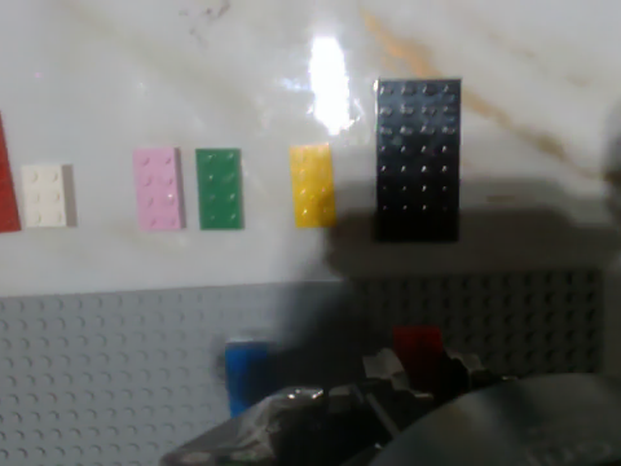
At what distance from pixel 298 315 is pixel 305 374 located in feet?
0.08

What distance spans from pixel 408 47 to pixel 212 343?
140 millimetres

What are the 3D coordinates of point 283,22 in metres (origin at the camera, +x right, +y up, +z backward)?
(-0.010, 0.080, -0.223)

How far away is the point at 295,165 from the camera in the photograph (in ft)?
0.74

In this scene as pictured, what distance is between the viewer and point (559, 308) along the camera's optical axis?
0.23m

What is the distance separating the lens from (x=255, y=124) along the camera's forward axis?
0.749 ft

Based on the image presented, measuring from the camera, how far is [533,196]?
22.8 centimetres

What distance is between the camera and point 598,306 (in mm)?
233

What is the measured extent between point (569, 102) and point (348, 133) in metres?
0.09

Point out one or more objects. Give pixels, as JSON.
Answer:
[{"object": "small red Lego block", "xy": [419, 348]}]

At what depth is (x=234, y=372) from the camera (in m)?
0.23

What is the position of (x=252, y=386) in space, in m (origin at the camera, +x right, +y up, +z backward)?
(-0.023, -0.062, -0.235)

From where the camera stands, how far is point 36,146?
0.759 feet

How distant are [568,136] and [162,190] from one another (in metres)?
0.16

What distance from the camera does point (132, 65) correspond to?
0.744 feet
